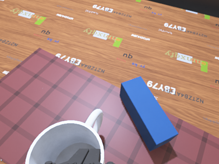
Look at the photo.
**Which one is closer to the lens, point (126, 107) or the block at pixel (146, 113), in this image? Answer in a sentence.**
Measured from the camera, the closer of point (126, 107) and the block at pixel (146, 113) is the block at pixel (146, 113).

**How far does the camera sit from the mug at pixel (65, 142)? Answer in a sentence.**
From where the picture was taken, the mug at pixel (65, 142) is about 23 cm away.

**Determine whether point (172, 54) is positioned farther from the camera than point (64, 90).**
Yes.

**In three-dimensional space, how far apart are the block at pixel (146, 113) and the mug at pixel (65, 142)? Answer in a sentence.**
The Euclidean distance from the block at pixel (146, 113) to the mug at pixel (65, 142) measures 13 cm.

